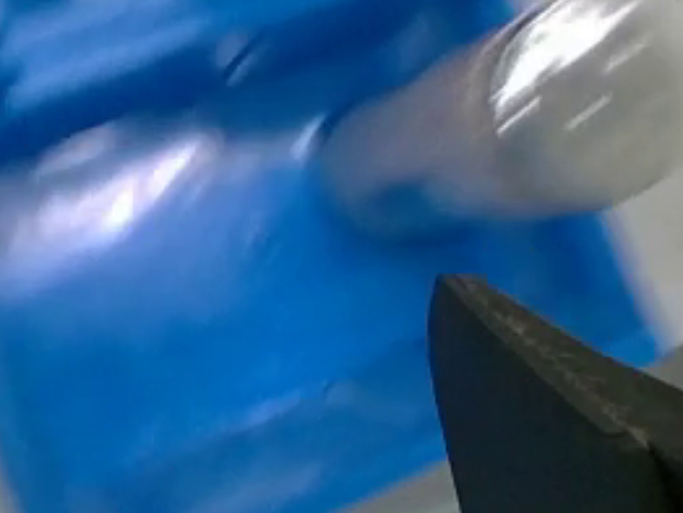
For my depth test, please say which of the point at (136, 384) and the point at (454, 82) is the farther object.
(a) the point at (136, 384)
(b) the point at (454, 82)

(a)

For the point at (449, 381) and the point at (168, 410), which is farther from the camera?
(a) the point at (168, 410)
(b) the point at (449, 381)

(a)

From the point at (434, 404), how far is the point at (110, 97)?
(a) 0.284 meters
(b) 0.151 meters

(b)

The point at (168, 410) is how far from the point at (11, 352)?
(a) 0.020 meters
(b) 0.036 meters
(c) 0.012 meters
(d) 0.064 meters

(d)

